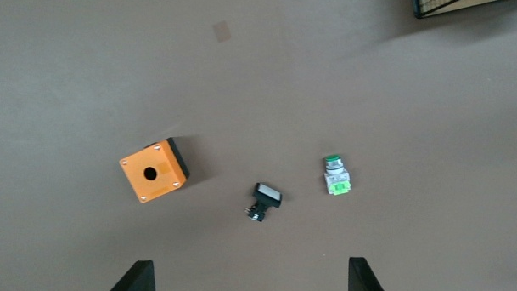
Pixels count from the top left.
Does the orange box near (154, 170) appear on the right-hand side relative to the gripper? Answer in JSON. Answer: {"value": false}
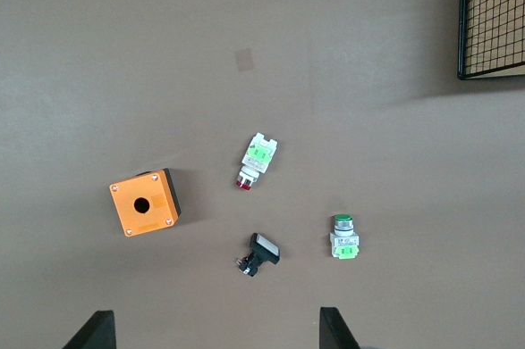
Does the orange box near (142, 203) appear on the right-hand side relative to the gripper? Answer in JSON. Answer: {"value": false}
